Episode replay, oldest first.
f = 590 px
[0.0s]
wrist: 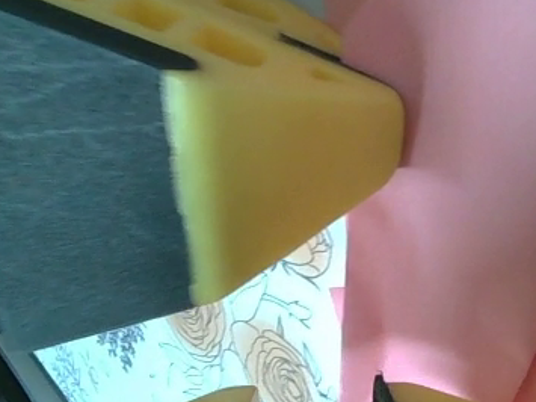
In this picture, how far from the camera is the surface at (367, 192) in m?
0.094

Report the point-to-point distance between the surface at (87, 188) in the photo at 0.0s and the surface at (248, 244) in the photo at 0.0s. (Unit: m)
0.022

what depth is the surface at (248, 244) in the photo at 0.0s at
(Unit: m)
0.082

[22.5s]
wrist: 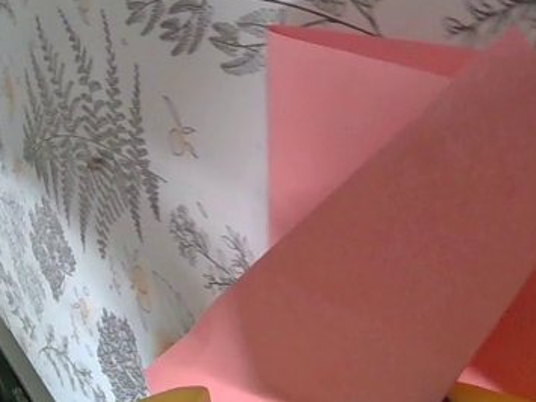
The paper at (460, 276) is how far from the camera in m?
0.081

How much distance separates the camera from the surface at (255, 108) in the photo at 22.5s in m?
0.137

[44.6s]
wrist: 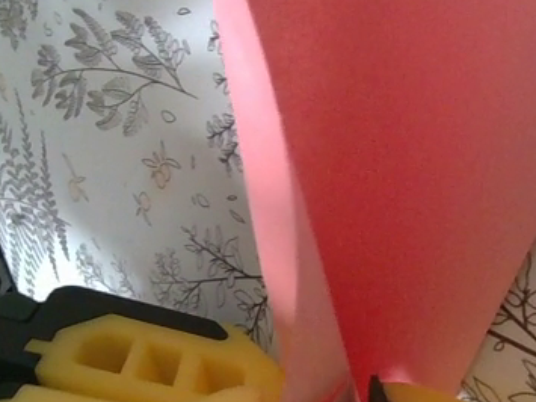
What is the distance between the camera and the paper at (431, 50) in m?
0.076

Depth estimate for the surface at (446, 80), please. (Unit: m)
0.076

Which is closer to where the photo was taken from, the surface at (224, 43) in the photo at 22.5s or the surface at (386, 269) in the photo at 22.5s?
surface at (386, 269) in the photo at 22.5s

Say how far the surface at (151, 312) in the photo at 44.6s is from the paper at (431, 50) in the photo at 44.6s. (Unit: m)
0.087

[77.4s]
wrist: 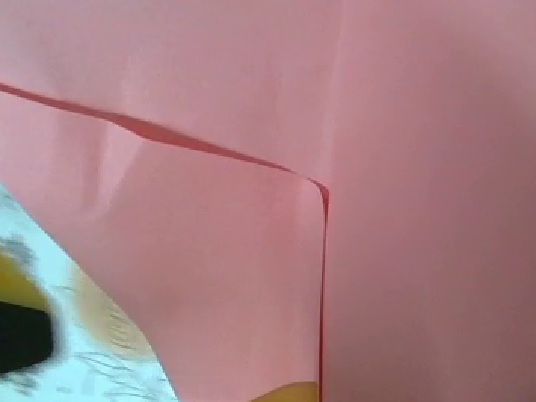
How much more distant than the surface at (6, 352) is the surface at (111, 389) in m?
0.080

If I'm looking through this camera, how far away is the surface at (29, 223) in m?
0.210

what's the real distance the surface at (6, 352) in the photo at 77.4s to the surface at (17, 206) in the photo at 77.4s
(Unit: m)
0.094

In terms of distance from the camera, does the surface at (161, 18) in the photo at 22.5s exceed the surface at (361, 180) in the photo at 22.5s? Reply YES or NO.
YES

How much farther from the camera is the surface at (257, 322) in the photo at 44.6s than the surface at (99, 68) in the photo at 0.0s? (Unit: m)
0.072

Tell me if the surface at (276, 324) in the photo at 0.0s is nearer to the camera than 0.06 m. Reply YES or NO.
NO

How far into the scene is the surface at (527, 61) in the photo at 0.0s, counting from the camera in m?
0.080

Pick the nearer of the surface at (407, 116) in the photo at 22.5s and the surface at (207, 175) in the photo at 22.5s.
surface at (407, 116) in the photo at 22.5s

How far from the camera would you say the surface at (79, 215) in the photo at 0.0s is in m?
0.079

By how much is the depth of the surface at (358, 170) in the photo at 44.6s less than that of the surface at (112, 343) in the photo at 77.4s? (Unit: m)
0.120

